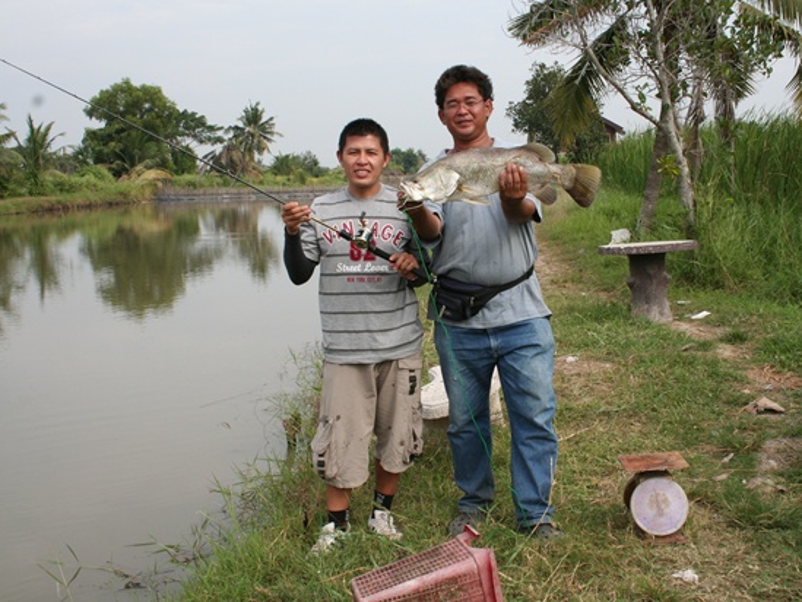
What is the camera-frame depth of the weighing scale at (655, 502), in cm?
309.6
